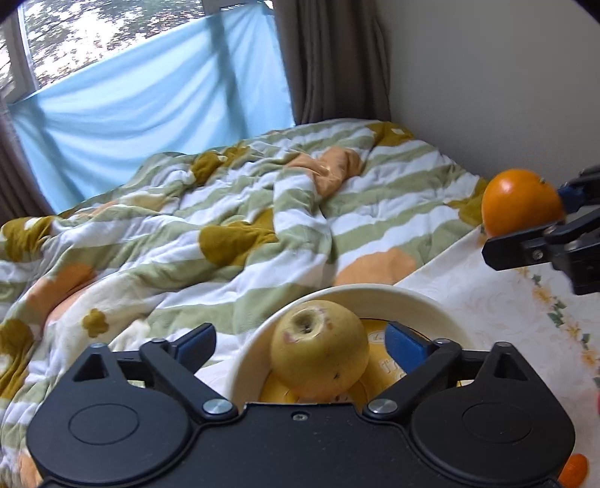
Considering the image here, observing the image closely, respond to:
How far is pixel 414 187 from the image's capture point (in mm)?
661

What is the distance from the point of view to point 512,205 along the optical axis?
0.112 metres

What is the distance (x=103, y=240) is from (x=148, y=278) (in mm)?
226

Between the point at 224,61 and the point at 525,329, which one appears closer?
the point at 525,329

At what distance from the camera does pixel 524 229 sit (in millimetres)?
110

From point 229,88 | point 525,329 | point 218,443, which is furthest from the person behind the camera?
point 229,88

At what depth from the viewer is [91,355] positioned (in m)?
0.074

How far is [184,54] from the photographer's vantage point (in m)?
0.872

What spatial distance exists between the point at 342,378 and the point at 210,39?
51.62 inches

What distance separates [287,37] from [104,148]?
938 millimetres

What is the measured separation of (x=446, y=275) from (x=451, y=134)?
850 millimetres

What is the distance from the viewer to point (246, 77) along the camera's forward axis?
3.458 feet

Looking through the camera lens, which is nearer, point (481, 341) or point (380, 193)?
point (481, 341)

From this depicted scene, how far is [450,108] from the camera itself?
0.782m

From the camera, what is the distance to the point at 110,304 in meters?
0.485

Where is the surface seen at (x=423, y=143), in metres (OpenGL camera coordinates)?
(0.400, 0.385, -0.793)

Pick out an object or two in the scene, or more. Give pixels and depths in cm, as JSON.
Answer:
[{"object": "yellow pear-like fruit", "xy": [318, 344], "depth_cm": 16.6}, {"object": "white floral cloth", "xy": [507, 300], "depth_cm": 22.5}, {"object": "white bowl", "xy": [431, 307], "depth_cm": 20.2}]

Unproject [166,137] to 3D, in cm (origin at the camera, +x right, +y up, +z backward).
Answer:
(-60.8, 56.7, -107.6)
